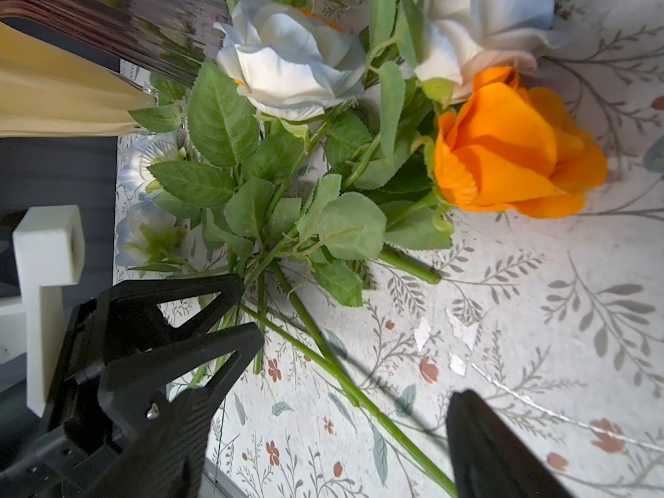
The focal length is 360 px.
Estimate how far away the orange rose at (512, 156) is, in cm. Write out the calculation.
Physical size: about 5.8 cm
Endpoints: (460, 111), (576, 211)
Size in pixels = sqrt((576 - 460)^2 + (211 - 111)^2) = 153 px
Distance from the camera = focal length * physical size / size in pixels = 360 * 5.8 / 153 = 13.6 cm
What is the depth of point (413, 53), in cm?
14.7
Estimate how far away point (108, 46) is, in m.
0.286
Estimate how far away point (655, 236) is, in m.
0.140
